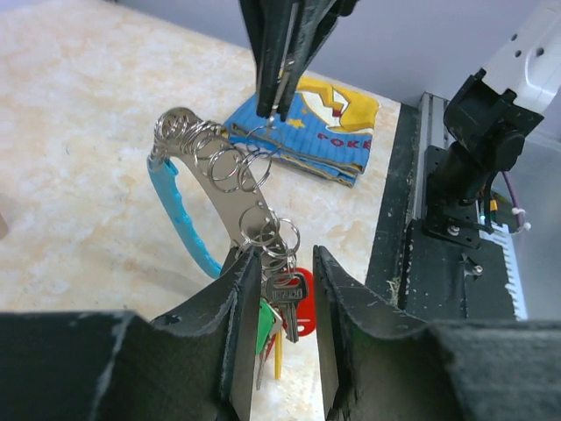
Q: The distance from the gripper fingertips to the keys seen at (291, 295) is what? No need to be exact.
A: 5 centimetres
